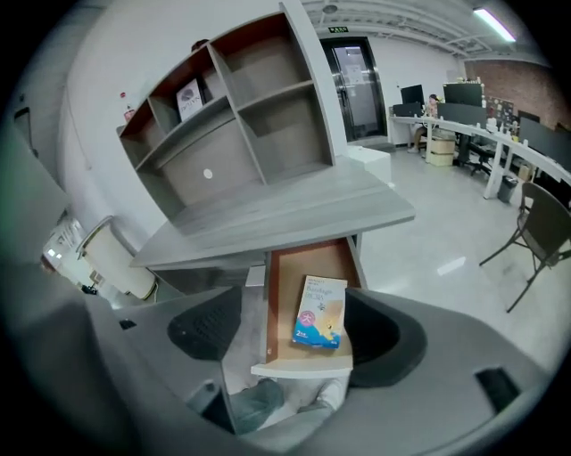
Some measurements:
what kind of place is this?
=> an office
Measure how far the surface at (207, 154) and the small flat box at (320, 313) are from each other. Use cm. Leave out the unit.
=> 73.9
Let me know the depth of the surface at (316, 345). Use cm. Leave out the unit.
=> 20.0
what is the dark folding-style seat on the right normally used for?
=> it's normally used for sitting on.
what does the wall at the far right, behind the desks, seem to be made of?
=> it looks like it's made of brick.
